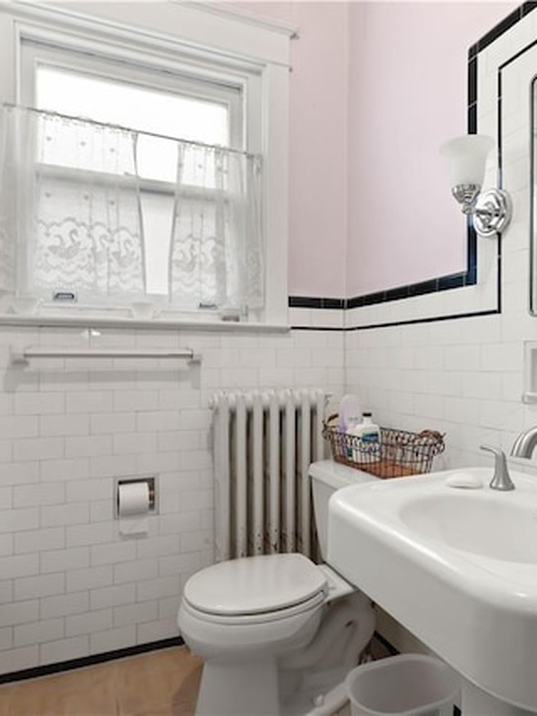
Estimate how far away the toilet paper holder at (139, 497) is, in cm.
184.0
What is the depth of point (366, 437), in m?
1.681
